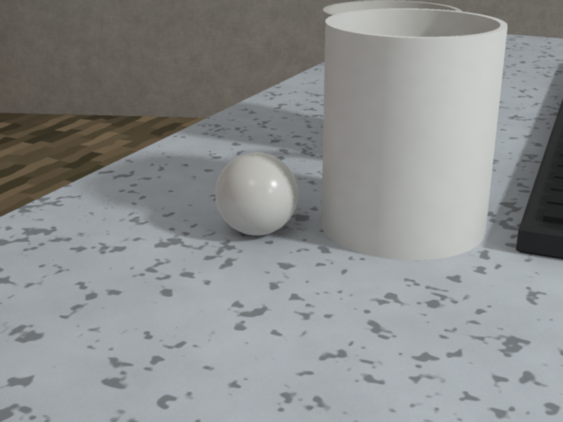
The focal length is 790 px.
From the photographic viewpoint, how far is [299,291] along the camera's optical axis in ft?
1.093

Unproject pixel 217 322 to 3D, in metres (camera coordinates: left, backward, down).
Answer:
(0.025, -0.310, 0.044)

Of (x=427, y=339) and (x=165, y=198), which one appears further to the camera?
(x=165, y=198)

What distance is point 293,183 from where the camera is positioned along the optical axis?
374 mm

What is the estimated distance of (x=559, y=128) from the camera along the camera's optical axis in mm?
503

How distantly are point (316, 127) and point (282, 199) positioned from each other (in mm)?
196

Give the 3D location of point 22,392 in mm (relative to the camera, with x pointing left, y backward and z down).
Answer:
(88, -268, 61)

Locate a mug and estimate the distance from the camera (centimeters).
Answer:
(409, 129), 33.7 centimeters

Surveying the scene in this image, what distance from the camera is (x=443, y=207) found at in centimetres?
35.2

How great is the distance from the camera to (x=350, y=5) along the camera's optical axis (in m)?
0.508

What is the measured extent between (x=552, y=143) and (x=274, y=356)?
0.871 feet

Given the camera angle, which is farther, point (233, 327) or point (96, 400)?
point (233, 327)

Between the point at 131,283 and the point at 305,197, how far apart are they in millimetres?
126

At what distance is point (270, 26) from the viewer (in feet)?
10.798

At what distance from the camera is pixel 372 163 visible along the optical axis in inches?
13.71

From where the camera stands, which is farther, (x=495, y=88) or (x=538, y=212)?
(x=538, y=212)

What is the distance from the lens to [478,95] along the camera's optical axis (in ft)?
1.110
